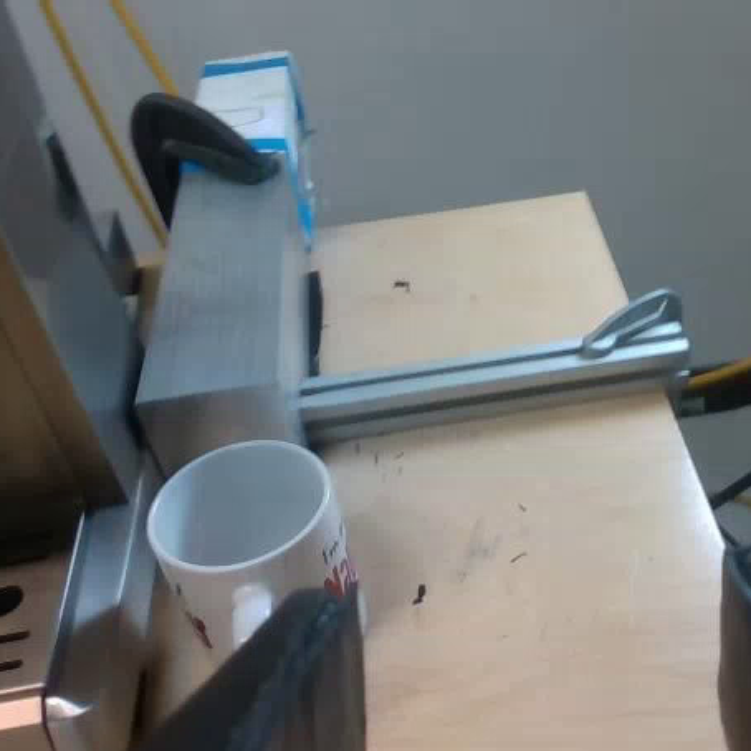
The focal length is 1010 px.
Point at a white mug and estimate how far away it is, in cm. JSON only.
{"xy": [243, 525], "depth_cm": 50.4}
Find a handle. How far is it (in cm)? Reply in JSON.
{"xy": [248, 594], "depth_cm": 42.8}
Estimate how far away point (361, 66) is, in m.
1.273
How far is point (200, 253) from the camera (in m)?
0.654
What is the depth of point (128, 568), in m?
0.491
